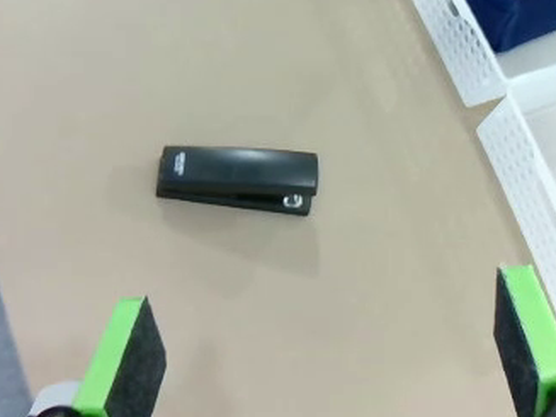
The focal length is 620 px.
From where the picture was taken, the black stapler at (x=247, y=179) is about 42.7 centimetres away.
